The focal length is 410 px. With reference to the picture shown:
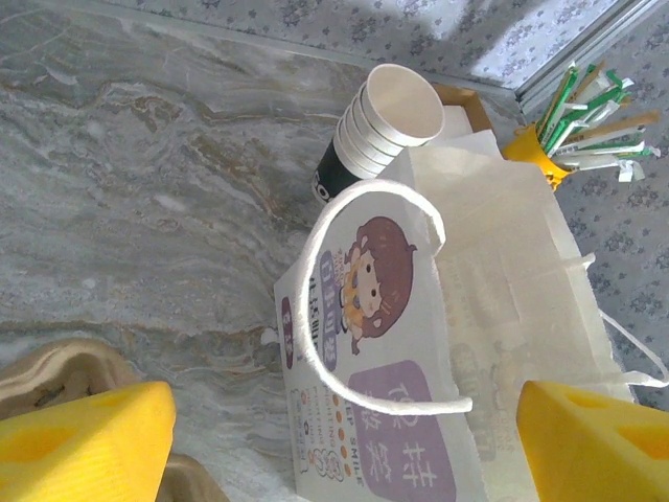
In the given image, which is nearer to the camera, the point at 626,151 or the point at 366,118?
the point at 366,118

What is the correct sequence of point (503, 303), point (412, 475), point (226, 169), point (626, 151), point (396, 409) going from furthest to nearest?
point (626, 151) > point (226, 169) > point (503, 303) > point (412, 475) > point (396, 409)

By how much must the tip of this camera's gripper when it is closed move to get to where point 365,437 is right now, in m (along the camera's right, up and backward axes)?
(0.015, -0.081, -0.162)

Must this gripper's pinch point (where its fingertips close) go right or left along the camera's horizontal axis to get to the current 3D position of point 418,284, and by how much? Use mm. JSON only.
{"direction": "right", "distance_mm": 40}

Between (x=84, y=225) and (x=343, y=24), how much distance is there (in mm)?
472

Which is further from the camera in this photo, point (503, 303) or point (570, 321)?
point (503, 303)

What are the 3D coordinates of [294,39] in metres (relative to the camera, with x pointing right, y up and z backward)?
(-0.070, 0.329, -0.632)

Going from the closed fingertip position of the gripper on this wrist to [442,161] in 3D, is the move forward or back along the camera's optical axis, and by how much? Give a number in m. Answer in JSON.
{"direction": "forward", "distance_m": 0.162}

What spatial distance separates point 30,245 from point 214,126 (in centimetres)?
23.6

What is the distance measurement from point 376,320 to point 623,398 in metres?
0.15

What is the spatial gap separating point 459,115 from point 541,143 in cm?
15.1

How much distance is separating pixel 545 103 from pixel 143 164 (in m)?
0.80

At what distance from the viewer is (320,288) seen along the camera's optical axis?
1.102ft

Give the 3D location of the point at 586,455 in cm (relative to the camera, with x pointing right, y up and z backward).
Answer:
(4.2, -3.4, -6.9)

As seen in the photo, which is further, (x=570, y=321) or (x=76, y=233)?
(x=76, y=233)

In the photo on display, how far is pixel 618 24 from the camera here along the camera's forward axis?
2.335ft

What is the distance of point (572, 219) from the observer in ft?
2.69

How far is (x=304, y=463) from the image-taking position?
1.191ft

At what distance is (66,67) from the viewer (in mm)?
447

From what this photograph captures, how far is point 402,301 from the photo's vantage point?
22.6 centimetres

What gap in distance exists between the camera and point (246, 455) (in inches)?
15.14

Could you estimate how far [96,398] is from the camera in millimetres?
81

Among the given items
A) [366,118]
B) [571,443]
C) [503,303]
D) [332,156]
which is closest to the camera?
[571,443]

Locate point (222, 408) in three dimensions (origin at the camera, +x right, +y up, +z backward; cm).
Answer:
(-11.2, -15.0, -39.0)

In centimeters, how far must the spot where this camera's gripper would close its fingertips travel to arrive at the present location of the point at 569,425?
4.5

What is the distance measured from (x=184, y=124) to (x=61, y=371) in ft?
0.98

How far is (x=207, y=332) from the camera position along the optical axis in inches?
16.16
